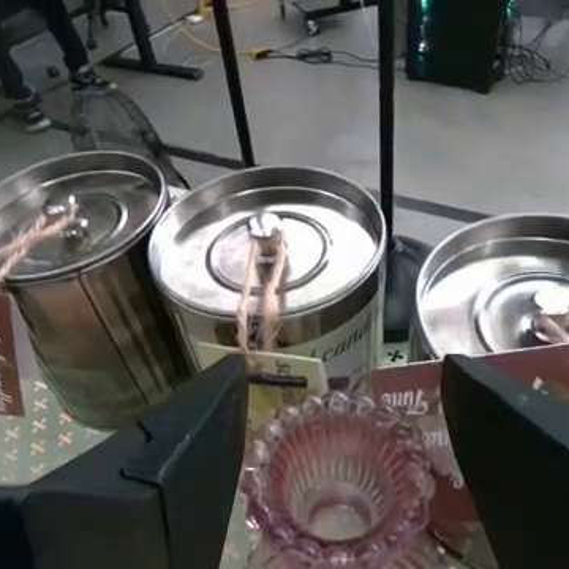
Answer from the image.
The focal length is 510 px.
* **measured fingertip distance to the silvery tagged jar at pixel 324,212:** 0.08 meters
